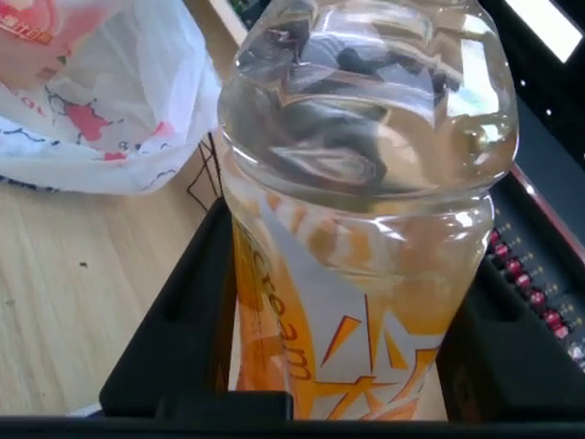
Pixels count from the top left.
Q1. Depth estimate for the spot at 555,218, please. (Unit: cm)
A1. approx. 169.5cm

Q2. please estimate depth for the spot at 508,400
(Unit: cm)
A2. approx. 6.4cm

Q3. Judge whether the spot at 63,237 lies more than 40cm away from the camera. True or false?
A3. false

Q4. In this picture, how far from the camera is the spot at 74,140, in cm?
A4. approx. 36.0cm

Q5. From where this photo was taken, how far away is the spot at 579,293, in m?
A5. approx. 1.683m

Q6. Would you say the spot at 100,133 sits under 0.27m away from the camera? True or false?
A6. false

